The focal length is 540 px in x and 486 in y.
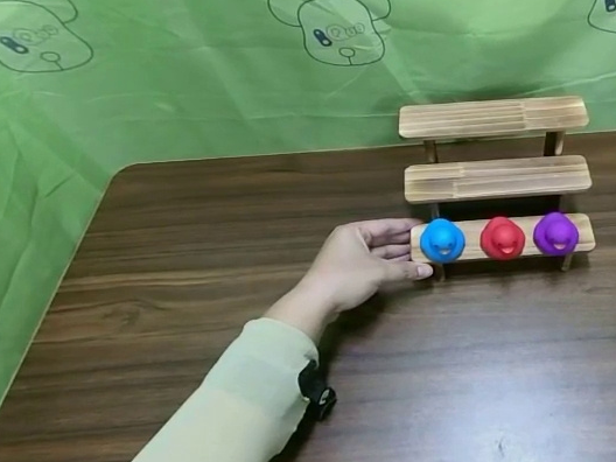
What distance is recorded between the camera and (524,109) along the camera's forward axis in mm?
524

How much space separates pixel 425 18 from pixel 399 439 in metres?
0.462

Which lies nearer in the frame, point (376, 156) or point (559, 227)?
point (559, 227)

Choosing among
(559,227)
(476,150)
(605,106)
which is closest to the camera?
(559,227)

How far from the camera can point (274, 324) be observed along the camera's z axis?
50.9cm

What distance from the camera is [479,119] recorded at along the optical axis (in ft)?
1.732

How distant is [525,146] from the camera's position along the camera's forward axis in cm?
70.0

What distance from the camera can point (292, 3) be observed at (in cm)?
55.1

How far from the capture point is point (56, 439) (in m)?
0.642

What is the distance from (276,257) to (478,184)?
26.5 centimetres

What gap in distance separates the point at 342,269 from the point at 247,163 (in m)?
0.338

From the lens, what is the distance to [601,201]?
61.2cm

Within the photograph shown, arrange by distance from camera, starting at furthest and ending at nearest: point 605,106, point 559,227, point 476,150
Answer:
point 476,150 > point 605,106 > point 559,227

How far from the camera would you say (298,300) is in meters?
0.524

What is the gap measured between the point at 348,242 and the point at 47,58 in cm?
40.3

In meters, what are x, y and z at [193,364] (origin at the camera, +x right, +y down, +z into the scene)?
(-0.110, 0.150, 0.645)

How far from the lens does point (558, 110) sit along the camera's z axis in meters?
0.511

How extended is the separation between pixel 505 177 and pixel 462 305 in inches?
6.46

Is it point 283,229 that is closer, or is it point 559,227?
point 559,227

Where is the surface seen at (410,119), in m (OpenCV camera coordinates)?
(0.101, -0.127, 0.553)

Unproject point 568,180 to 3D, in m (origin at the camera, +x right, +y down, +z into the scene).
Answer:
(0.267, -0.055, 0.523)

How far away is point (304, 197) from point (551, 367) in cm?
38.6
